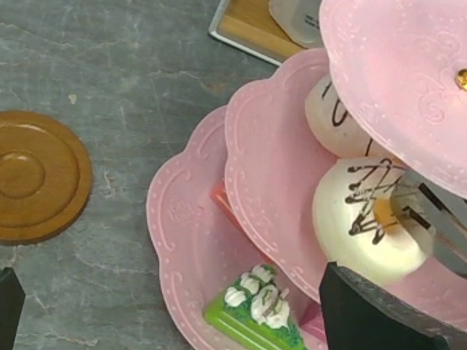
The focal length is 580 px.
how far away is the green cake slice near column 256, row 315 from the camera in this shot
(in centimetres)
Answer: I'd say 37.5 centimetres.
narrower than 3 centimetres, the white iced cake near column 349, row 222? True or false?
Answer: false
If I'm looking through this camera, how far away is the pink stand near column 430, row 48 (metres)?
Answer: Around 0.282 metres.
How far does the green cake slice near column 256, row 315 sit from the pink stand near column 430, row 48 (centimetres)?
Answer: approx 18.9 centimetres
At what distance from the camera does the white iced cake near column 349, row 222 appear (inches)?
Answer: 11.0 inches, roughly.
